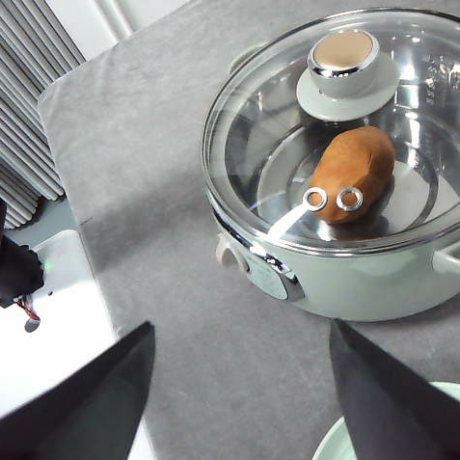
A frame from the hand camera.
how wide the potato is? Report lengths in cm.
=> 5.9 cm
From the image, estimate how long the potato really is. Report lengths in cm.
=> 8.9 cm
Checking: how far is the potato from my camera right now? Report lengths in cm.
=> 35.0 cm
